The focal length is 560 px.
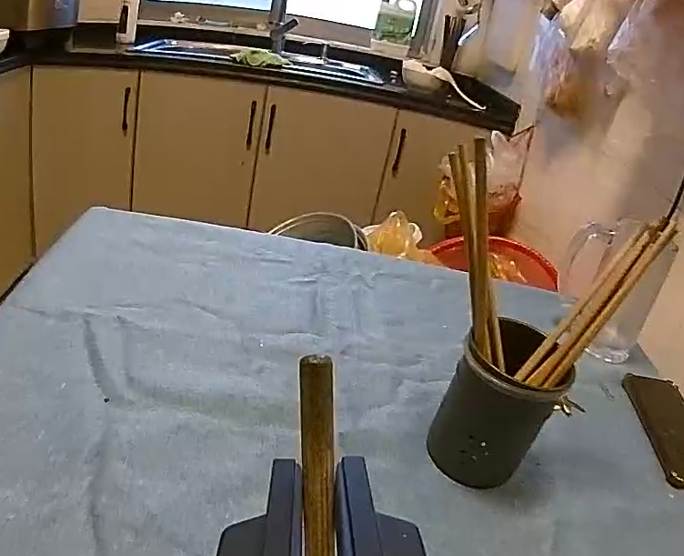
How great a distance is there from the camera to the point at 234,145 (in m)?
1.55

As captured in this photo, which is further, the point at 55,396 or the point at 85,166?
the point at 85,166

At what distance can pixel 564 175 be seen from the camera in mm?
1186

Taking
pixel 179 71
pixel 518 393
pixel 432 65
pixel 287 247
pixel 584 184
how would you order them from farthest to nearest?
pixel 432 65 > pixel 179 71 > pixel 584 184 > pixel 287 247 > pixel 518 393

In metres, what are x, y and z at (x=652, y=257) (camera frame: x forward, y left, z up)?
(0.346, -0.216, 0.019)

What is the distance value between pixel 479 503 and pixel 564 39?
0.96 m

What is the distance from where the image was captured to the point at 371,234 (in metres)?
1.03

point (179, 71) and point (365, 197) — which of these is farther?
point (365, 197)

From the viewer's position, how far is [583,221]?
42.13 inches

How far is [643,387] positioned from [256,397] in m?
0.42

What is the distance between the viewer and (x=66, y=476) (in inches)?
11.87

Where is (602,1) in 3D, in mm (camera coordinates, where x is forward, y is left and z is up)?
(897, -503, 541)

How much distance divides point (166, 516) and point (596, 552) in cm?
29.9

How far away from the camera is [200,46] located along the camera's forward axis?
1741 millimetres

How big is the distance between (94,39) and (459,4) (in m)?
1.27

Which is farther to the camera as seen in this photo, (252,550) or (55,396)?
(55,396)

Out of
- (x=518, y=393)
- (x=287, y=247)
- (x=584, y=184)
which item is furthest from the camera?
(x=584, y=184)

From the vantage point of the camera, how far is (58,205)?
5.326 ft

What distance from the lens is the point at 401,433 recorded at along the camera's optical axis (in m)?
0.41

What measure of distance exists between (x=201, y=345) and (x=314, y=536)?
366 millimetres

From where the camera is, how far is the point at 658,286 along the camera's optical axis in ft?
1.82

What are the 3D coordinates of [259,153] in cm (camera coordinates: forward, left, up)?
(156.7, 23.2, 36.0)

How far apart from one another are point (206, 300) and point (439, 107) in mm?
1187
